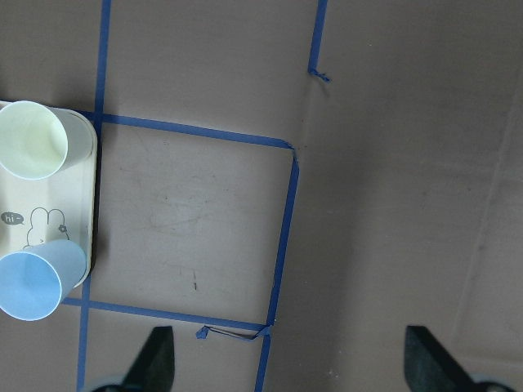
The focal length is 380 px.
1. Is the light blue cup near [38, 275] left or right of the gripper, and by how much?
287 millimeters left
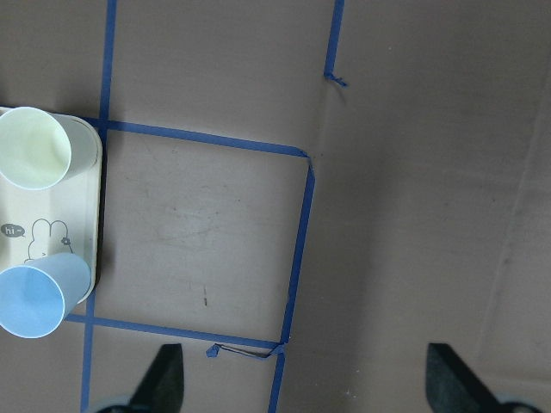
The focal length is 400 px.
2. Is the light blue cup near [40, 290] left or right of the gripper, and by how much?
287 millimeters left
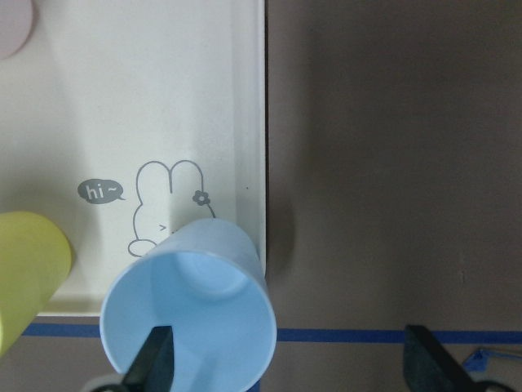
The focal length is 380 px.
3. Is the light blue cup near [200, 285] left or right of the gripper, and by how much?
54 millimeters left
